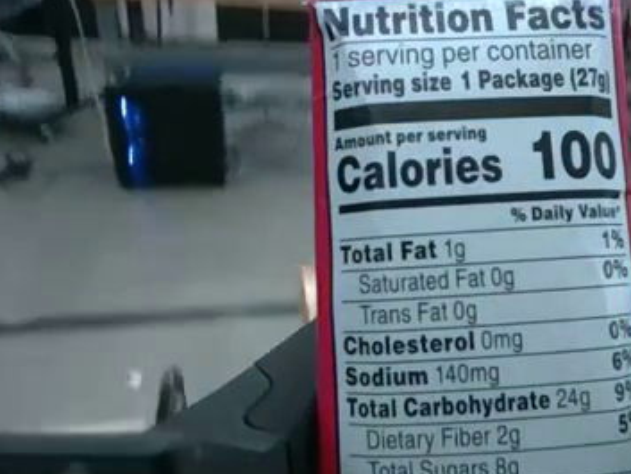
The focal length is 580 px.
Is the point at <249, 251> more distant from the camera than 0.98 m? True or false?
=> True
What's nearer the camera in this picture, the point at <142, 249> or the red cereal box at <476, 217>? Reply in plain English.
=> That's the red cereal box at <476, 217>.
which is deeper the point at <379, 378> or the point at <49, 201>
Reply in plain English.
=> The point at <49, 201> is further.
Relative to the camera, is the point at <449, 226> nearer than the point at <29, 74>? True or false?
=> True
